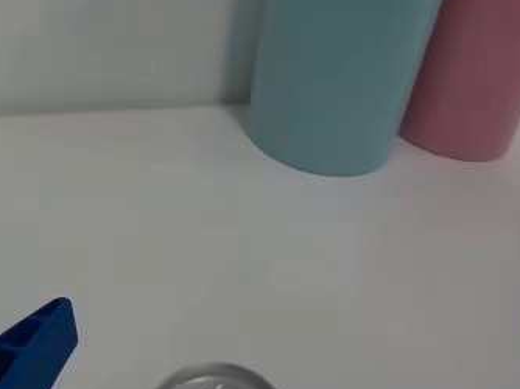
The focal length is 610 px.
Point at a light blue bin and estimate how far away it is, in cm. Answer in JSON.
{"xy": [351, 13], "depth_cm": 48.9}
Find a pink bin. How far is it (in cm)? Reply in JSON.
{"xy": [500, 13], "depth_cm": 56.7}
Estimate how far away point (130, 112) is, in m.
0.60
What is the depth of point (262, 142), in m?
0.58
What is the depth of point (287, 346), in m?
0.38
